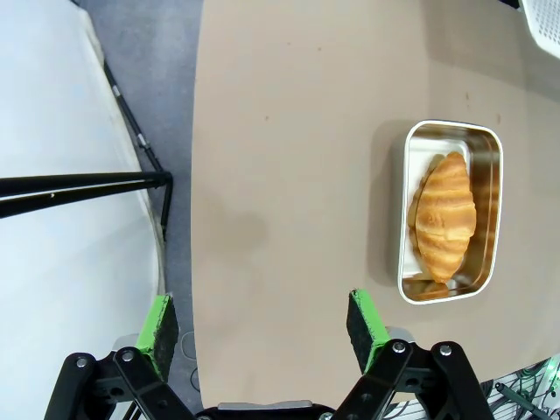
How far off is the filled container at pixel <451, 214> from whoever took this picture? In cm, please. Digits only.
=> 29.1
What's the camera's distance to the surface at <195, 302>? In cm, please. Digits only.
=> 34.9
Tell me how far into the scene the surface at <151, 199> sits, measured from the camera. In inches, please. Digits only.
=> 44.8
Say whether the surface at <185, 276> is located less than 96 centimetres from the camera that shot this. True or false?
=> false
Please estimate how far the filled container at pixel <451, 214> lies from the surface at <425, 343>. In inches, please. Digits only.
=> 7.4
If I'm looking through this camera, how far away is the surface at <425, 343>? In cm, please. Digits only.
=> 36.7
